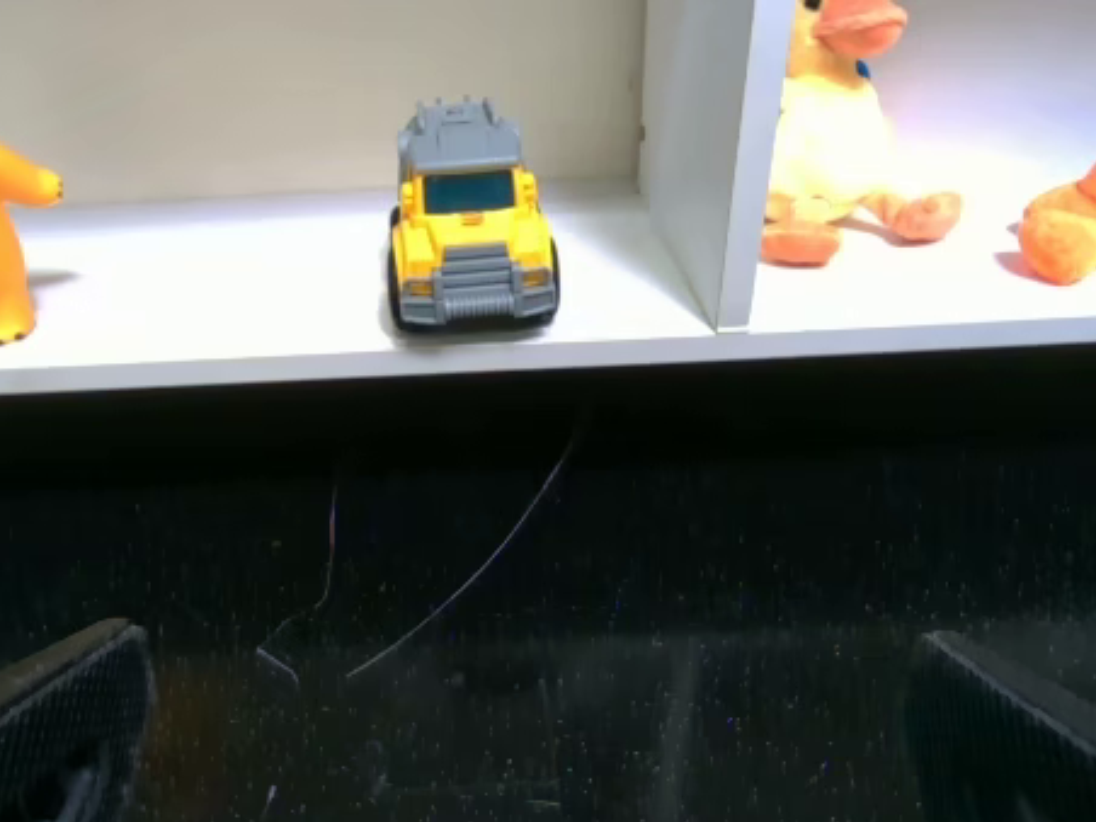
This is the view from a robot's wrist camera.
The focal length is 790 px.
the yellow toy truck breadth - 54 mm
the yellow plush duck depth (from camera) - 343 mm
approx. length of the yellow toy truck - 85 mm
